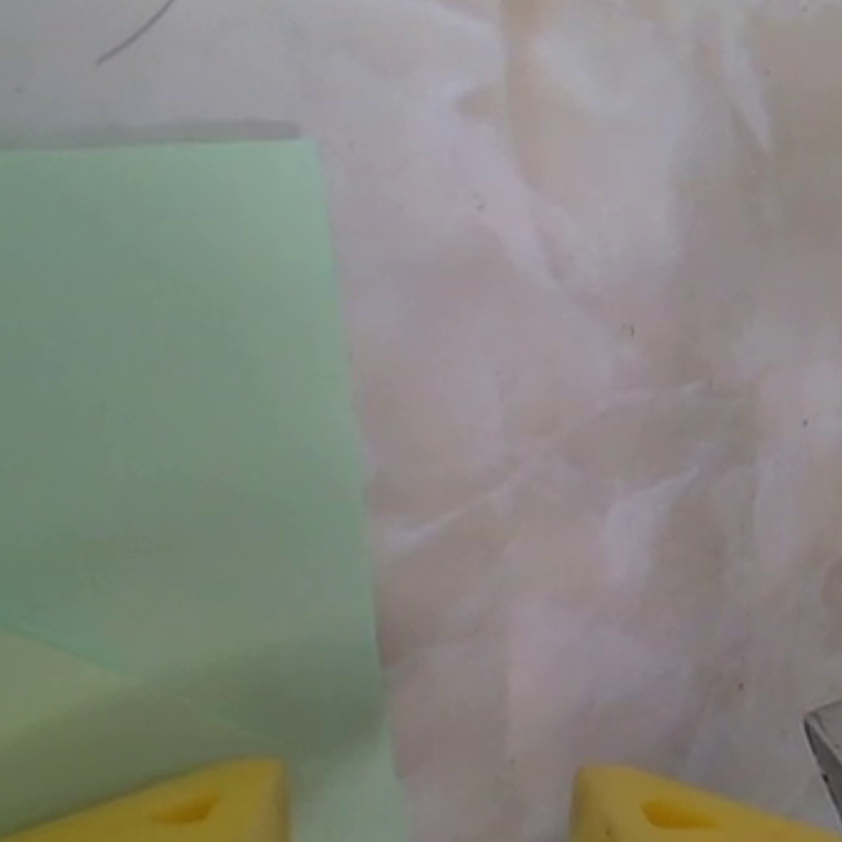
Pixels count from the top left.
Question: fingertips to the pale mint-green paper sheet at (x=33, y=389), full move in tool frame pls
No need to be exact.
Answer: 31 mm left, then 42 mm up, then 1 mm forward.

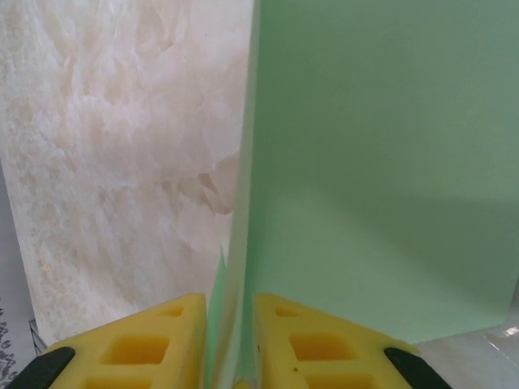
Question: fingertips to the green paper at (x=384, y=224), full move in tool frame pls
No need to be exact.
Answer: 47 mm right, then 11 mm up, then 22 mm forward.

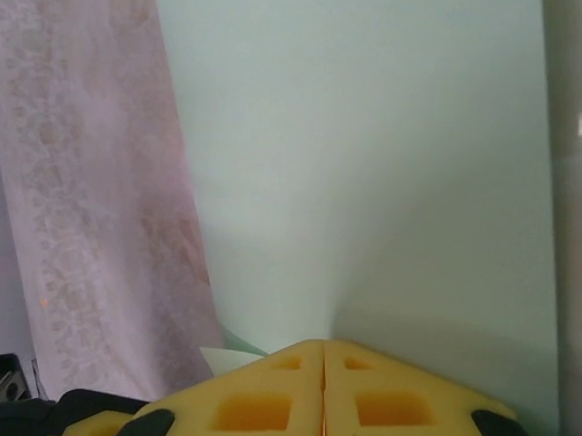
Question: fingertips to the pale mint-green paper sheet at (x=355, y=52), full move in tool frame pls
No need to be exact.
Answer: 5 mm right, then 60 mm up, then 13 mm forward.

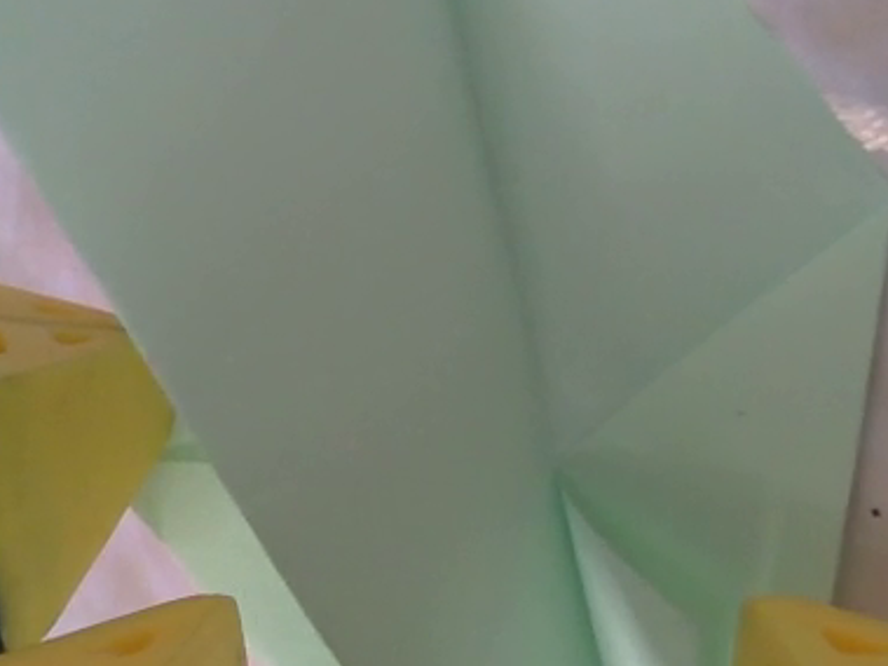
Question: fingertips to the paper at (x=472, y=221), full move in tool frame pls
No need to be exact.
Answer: 2 mm left, then 26 mm up, then 49 mm forward.

